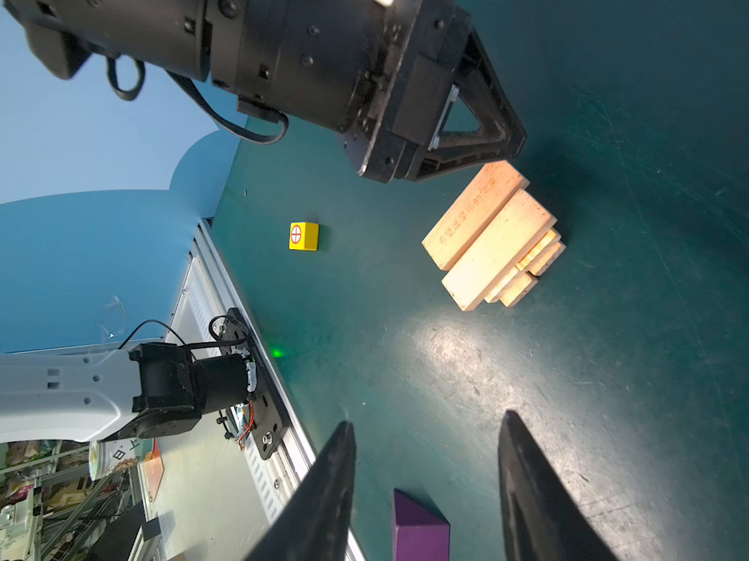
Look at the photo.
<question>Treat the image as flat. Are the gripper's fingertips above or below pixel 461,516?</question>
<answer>above</answer>
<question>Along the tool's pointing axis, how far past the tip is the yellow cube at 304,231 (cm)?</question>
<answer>approx. 27.0 cm</answer>
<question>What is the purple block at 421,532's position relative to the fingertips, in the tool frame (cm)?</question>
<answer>0.8 cm right, 19.5 cm down, 6.3 cm forward</answer>
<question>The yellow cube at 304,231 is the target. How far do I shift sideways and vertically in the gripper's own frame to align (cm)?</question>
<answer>11.7 cm left, 5.2 cm down</answer>
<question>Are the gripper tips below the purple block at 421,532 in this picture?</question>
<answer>no</answer>
